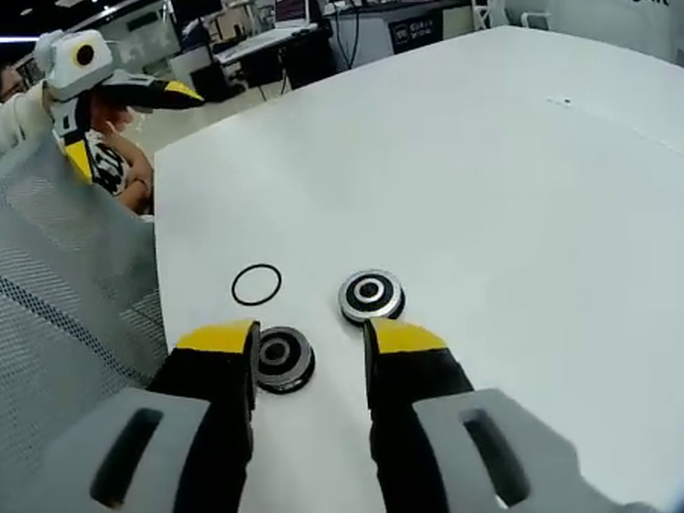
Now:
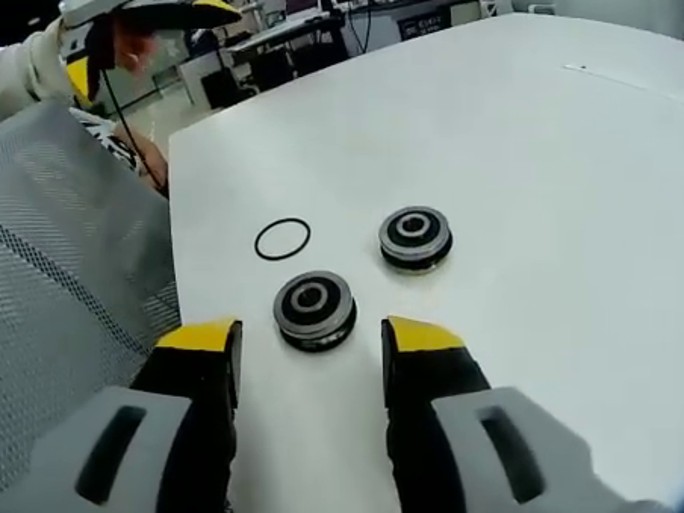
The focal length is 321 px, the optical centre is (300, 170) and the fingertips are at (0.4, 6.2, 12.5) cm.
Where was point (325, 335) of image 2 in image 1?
[289, 382]
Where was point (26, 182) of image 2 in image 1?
[20, 228]
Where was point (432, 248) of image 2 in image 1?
[386, 310]
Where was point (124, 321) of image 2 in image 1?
[121, 354]
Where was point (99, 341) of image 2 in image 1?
[98, 375]
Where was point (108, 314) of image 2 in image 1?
[105, 350]
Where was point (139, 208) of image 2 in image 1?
[125, 236]
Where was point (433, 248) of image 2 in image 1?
[385, 314]
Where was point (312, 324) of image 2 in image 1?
[278, 374]
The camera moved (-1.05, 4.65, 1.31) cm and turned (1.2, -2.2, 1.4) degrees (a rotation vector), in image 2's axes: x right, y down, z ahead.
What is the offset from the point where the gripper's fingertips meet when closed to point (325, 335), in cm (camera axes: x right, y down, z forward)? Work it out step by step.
In image 1: (289, 382)
Lens distortion: too large to triangulate
Depth by eye ≈ 13.9 cm
Right of the camera ≈ 1.2 cm
Down from the camera ≈ 7.9 cm
Offset = (right, down, depth) − fingertips = (1.2, 7.9, 13.9) − (0.4, 6.2, 12.5) = (0.8, 1.7, 1.4) cm
Between the fingers? maybe
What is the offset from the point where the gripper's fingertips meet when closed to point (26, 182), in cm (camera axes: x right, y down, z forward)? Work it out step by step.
In image 1: (20, 228)
Lens distortion: too large to triangulate
Depth by eye ≈ 18.1 cm
Right of the camera ≈ -21.2 cm
Down from the camera ≈ 0.9 cm
Offset = (right, down, depth) − fingertips = (-21.2, 0.9, 18.1) − (0.4, 6.2, 12.5) = (-21.6, -5.3, 5.6) cm
Between the fingers? no
